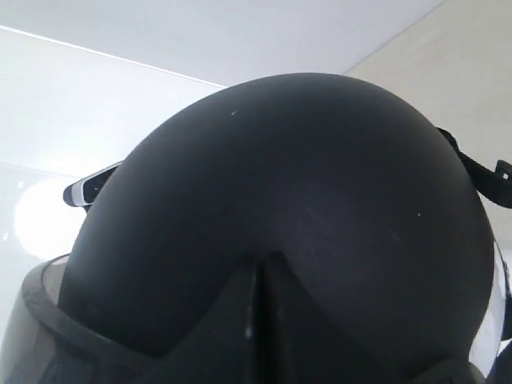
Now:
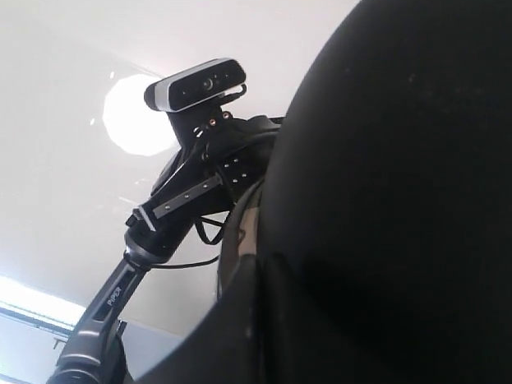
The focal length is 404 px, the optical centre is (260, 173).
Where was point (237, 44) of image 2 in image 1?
[114, 149]
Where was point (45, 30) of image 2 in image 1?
out of view
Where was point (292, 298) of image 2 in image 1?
on the gripper
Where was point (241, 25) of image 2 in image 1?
[114, 132]
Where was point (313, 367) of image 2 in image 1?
on the gripper
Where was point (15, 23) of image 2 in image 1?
out of view
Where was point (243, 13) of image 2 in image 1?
[114, 122]
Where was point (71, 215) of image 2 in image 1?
out of view
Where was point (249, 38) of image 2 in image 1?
[124, 141]
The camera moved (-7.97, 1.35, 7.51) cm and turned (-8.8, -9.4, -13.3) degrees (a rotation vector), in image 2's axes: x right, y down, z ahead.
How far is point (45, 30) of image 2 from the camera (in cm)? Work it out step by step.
Same point in image 1: out of view, so can't triangulate
Depth by eye ≈ 64.2 cm
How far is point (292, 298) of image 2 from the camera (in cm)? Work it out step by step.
Same point in image 1: it moves with the camera, so can't triangulate
Depth by eye ≈ 8.9 cm
